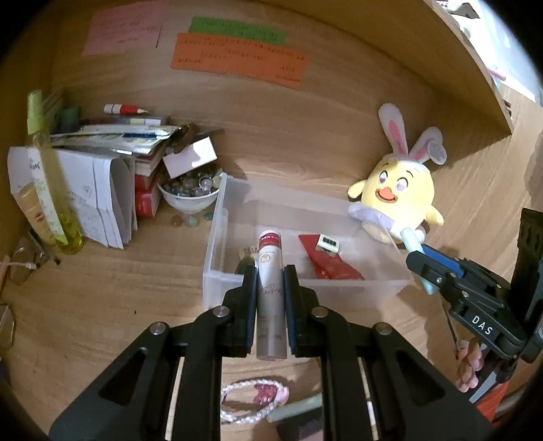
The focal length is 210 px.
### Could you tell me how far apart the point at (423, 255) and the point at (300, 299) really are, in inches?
5.3 in.

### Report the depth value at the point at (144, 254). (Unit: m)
0.237 m.

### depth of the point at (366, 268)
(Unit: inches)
12.6 in.

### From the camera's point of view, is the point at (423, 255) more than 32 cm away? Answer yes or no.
No.

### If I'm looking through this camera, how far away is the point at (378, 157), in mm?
409 mm.

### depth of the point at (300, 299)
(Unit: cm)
8.5 cm.

